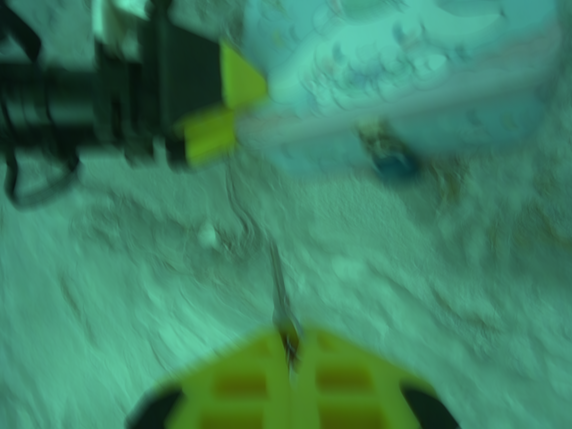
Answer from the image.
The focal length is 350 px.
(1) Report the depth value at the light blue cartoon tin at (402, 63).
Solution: Around 0.177 meters.
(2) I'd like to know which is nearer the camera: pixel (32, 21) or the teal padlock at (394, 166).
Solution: The teal padlock at (394, 166).
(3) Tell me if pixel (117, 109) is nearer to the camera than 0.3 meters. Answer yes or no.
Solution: Yes.
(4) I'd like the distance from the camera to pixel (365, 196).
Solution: Around 0.250 meters.
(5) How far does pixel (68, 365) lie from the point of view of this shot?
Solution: Around 0.354 meters.
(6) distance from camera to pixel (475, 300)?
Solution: Around 0.199 meters.
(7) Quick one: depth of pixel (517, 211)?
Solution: Around 0.201 meters.
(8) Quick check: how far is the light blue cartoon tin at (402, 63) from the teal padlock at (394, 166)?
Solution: Around 0.059 meters.
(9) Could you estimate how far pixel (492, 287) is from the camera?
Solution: Around 0.197 meters.
